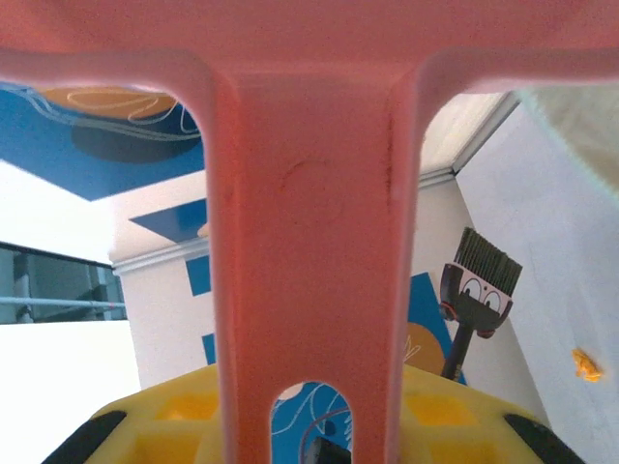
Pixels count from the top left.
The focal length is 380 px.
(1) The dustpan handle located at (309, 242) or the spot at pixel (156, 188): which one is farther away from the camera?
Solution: spot at pixel (156, 188)
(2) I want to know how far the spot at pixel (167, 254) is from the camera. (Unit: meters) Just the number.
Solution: 1.012
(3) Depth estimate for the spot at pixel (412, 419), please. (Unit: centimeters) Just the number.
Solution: 6.3
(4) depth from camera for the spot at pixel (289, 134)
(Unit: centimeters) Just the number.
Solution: 5.1
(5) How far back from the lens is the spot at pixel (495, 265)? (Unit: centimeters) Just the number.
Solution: 51.5
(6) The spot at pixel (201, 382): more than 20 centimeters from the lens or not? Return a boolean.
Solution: false
